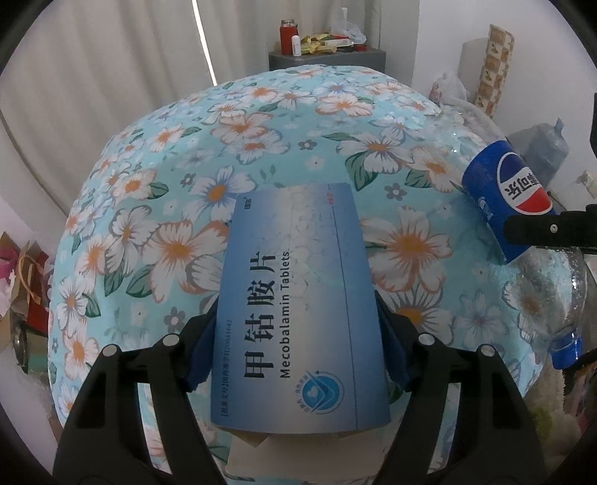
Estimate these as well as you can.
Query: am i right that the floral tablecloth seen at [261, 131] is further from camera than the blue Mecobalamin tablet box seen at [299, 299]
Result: yes
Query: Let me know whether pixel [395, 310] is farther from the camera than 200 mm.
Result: no
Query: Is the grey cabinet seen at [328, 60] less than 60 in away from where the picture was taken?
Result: yes
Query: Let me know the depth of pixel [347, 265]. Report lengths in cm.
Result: Around 10.5 cm.
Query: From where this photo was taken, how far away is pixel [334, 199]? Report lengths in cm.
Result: It's roughly 13.0 cm from the lens.
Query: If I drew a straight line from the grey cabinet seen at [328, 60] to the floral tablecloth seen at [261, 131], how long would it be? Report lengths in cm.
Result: 87.0 cm
